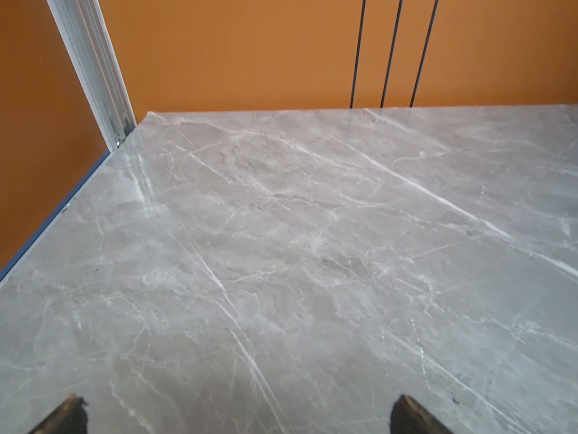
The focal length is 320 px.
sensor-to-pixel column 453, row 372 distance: 18.7 cm
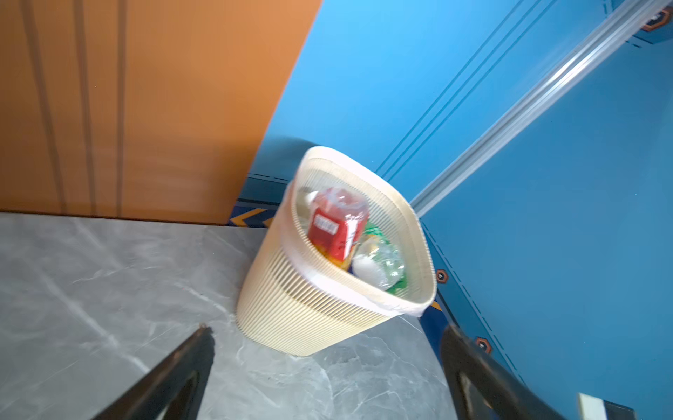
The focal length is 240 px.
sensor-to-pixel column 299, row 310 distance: 33.3 cm
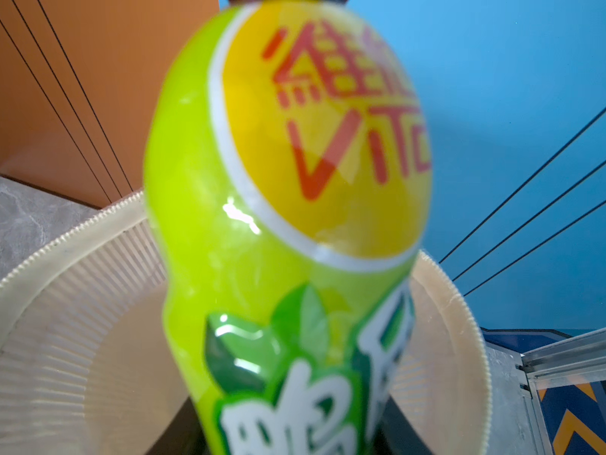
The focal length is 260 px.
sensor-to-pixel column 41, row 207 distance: 49.0 cm
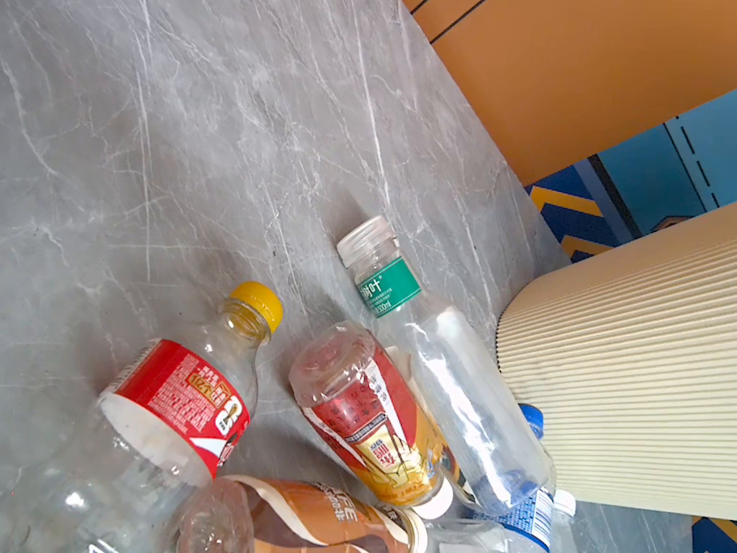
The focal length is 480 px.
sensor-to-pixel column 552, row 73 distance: 54.9 cm
